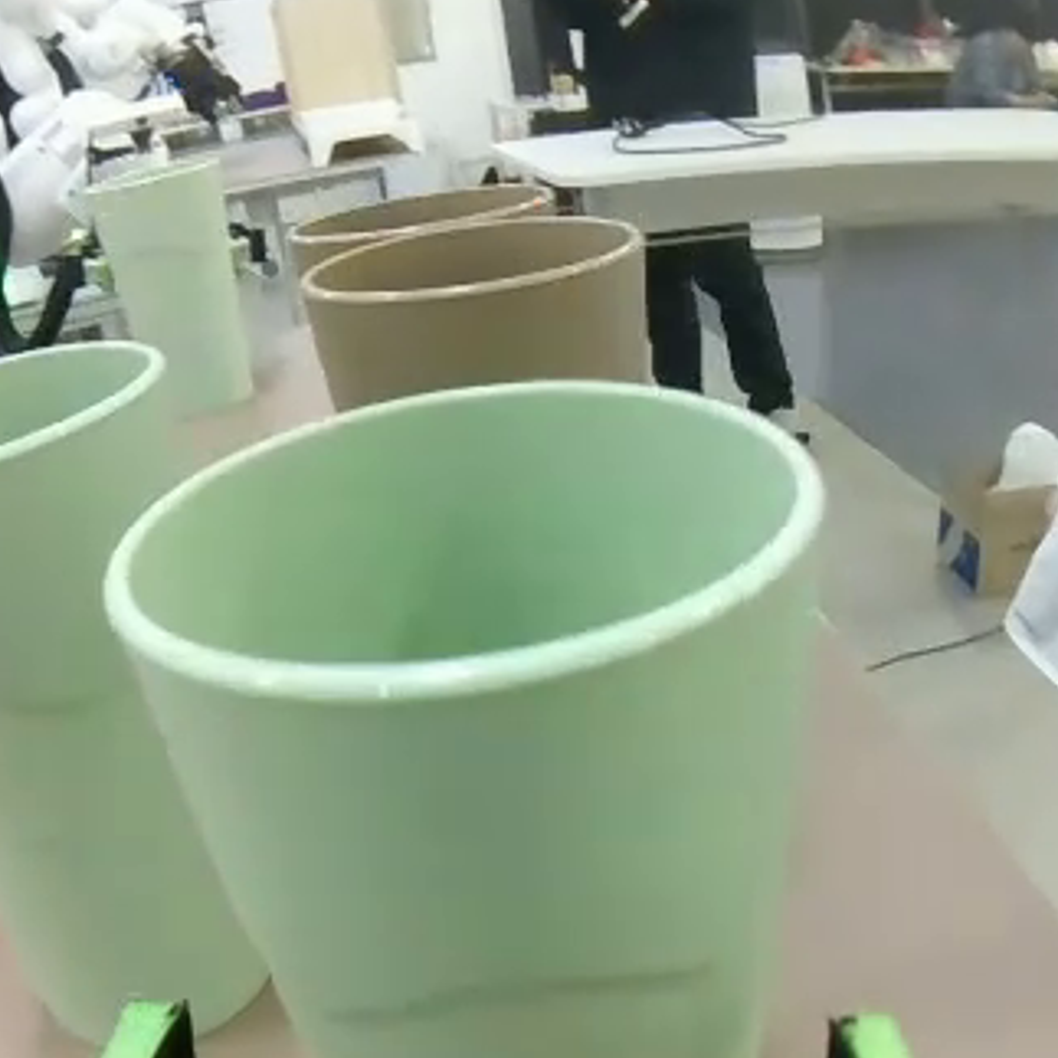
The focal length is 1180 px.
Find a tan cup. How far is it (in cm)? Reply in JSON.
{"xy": [529, 296], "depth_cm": 25.4}
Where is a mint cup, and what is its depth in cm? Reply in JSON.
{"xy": [476, 581], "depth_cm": 19.2}
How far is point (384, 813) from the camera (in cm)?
11.9
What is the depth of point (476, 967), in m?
0.131
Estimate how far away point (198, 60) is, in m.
2.200
